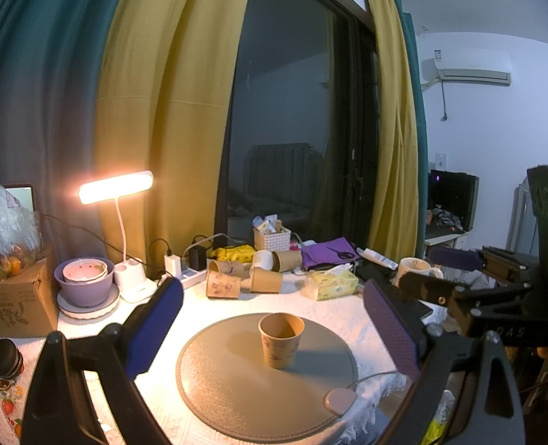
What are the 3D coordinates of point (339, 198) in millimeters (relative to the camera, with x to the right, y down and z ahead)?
(386, -142, 1341)

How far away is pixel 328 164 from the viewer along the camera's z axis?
51.26 inches

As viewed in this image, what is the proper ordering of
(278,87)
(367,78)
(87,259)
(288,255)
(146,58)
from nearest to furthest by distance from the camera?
(146,58)
(87,259)
(288,255)
(278,87)
(367,78)

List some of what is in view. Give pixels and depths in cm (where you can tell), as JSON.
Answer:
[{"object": "bench", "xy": [181, 440]}, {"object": "round grey mat", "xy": [235, 401], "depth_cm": 26.7}, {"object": "paper cup", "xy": [281, 339], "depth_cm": 31.5}]

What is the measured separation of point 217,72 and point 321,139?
0.803 metres

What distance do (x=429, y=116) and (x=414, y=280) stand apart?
234.1 cm

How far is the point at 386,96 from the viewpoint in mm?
1045

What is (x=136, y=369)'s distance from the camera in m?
0.063

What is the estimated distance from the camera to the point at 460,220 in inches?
54.99

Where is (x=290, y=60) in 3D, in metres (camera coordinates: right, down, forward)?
(0.080, -0.749, 0.902)

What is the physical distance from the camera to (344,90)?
46.88 inches

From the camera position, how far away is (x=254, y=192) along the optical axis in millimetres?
902

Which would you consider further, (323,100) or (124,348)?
(323,100)

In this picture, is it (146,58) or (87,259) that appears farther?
(87,259)

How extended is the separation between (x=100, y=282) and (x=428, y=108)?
8.468 ft

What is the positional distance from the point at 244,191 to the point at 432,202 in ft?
5.403

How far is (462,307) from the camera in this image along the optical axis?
0.097 meters

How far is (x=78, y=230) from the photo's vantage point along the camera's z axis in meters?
0.440
